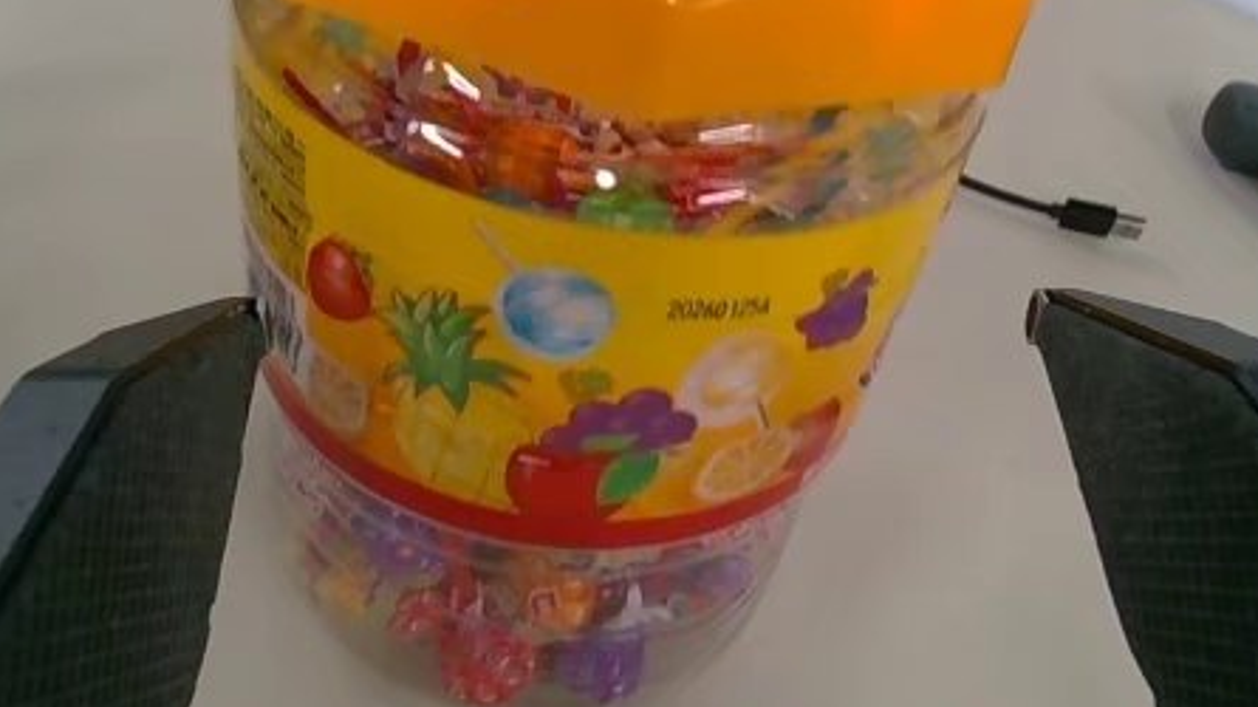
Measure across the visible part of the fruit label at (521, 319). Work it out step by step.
Real size ≈ 10.7 cm
Endpoints: (253, 270), (867, 382)
Size in the image = √((867 − 253)² + (382 − 270)²) = 624 px
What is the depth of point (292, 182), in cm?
16.6
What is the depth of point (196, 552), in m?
0.085
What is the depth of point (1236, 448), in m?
0.073
